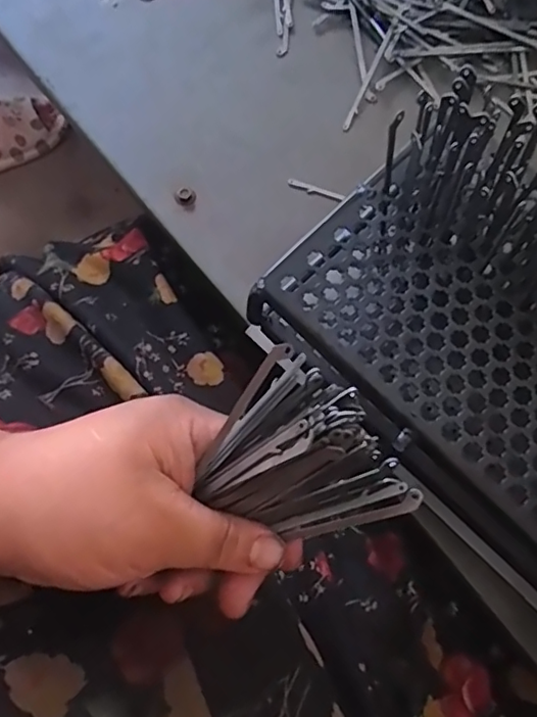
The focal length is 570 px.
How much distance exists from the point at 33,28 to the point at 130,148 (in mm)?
124

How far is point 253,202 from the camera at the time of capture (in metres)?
0.379

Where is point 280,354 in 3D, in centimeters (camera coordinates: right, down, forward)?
(0.4, -0.1, 20.9)

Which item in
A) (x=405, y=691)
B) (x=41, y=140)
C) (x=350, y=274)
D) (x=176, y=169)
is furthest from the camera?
(x=41, y=140)

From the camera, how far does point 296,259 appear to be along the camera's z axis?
26.2 cm

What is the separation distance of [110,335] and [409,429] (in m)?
0.227

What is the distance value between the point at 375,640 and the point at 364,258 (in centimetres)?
20.1

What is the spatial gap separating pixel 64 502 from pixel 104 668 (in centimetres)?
7.4

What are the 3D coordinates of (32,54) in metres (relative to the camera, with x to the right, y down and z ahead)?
(-0.169, -0.217, 0.405)

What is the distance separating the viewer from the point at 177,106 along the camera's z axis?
0.399 metres

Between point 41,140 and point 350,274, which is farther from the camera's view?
point 41,140

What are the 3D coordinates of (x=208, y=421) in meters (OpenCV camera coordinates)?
(-0.024, 0.025, 0.225)

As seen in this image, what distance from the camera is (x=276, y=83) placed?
1.334 feet

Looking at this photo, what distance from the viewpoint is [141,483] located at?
200mm

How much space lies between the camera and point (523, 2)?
16.41 inches

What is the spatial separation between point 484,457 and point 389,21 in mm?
322

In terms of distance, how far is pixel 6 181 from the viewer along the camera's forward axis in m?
0.958

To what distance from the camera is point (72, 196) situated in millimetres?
977

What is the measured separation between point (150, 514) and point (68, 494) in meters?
0.029

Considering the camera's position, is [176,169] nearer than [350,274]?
No

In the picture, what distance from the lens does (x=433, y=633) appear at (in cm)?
31.8

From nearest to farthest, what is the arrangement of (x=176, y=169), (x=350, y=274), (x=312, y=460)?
(x=312, y=460)
(x=350, y=274)
(x=176, y=169)

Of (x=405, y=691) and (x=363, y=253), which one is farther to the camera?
(x=405, y=691)
